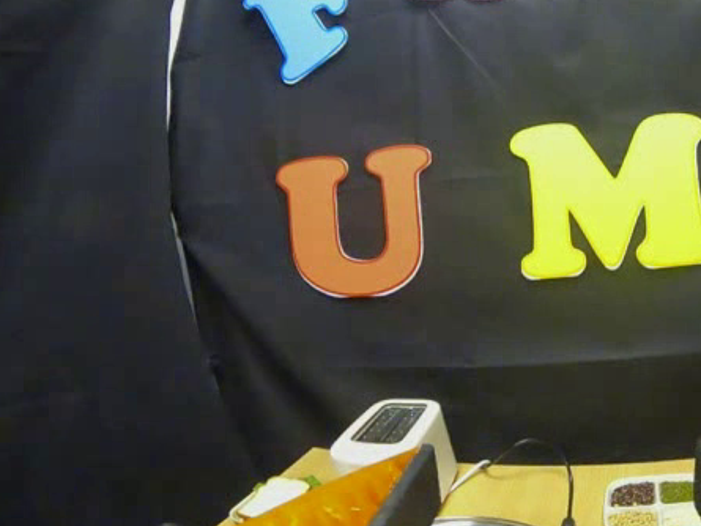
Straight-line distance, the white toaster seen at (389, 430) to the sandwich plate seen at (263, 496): 25.4 cm.
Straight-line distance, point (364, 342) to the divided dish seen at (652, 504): 56.9 cm.
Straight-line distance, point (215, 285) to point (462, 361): 52.3 cm.
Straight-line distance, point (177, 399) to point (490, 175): 77.2 cm.
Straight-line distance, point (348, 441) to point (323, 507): 58.6 cm.
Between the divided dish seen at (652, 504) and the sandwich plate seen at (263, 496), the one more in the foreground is the divided dish.
